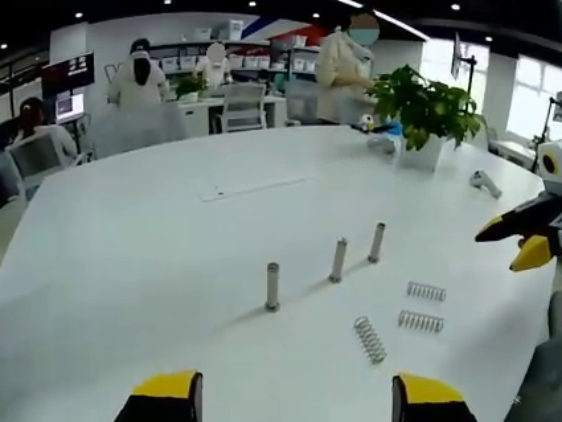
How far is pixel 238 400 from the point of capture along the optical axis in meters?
0.195

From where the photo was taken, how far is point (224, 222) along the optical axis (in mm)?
465

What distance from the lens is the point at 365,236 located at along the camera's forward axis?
1.452 ft

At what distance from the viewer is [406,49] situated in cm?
520.7

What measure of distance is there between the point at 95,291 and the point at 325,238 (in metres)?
0.347

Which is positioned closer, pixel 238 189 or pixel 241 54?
pixel 238 189

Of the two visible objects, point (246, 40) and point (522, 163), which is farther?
point (246, 40)

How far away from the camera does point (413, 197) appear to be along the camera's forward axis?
0.609 m

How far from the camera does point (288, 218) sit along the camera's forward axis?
484 mm

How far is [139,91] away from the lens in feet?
6.697

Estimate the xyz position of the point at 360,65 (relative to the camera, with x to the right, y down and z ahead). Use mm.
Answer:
(462, -910, 1507)

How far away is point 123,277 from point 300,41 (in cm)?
595.5

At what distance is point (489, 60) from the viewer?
12.034ft

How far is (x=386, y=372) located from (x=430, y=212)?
421mm

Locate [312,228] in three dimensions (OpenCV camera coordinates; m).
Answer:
(0.052, 0.028, 0.458)

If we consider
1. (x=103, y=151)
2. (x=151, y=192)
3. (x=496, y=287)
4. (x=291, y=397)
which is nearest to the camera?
(x=291, y=397)

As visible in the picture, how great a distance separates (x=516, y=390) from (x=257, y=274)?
1.146ft

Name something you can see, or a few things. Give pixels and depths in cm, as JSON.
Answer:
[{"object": "pins", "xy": [337, 259], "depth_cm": 32.6}]
